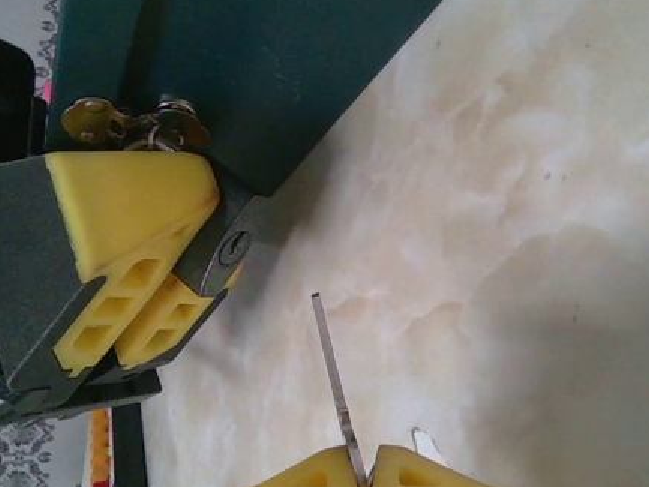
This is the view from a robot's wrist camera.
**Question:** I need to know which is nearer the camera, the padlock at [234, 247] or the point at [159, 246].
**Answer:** point at [159, 246]

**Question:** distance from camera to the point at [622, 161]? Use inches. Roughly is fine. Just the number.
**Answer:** 3

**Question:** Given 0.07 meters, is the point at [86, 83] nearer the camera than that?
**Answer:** no

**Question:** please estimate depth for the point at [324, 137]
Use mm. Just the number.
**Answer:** 182

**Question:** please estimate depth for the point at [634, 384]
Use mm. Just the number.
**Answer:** 77

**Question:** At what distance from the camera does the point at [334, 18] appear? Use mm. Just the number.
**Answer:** 134

